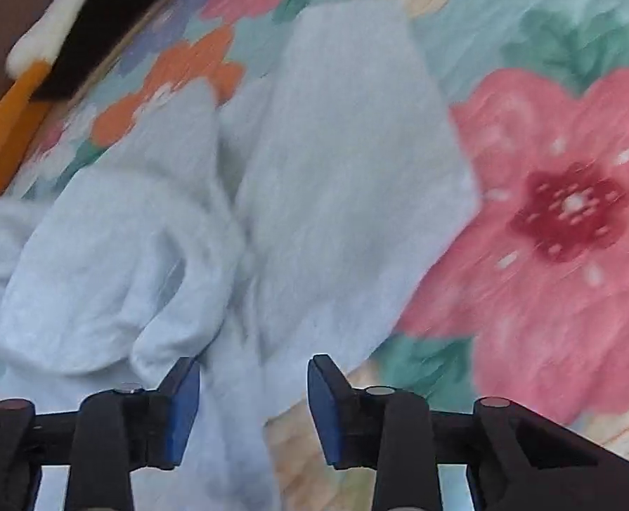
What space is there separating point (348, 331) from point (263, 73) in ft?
0.680

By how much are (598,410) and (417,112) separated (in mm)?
151

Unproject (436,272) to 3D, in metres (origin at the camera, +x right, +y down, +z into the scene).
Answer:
(0.048, 0.007, 0.202)

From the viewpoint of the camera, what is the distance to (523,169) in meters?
0.201

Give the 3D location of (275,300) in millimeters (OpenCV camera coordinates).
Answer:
(-17, 19, 225)

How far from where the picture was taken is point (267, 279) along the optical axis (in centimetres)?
23.3

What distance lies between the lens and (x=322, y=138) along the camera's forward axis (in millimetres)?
254

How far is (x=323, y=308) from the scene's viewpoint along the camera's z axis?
8.34 inches

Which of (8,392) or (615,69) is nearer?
(615,69)

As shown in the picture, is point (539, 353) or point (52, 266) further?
point (52, 266)

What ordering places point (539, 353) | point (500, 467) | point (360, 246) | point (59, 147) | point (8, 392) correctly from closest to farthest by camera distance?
1. point (500, 467)
2. point (539, 353)
3. point (360, 246)
4. point (8, 392)
5. point (59, 147)

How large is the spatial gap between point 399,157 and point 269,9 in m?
0.227

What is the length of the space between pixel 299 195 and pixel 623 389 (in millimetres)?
165

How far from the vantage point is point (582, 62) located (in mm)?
204

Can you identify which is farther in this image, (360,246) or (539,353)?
(360,246)

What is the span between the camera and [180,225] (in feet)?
0.805

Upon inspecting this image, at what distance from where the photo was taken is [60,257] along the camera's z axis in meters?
0.257

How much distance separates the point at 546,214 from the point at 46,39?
1.717 ft

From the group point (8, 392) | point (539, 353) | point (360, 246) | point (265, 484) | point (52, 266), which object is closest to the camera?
point (539, 353)

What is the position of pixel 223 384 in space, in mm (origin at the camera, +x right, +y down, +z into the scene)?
(-37, 54, 212)

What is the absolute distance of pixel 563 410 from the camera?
5.85 inches

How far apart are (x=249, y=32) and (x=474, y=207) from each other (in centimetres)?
26.7

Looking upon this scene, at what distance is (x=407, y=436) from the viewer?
0.082m
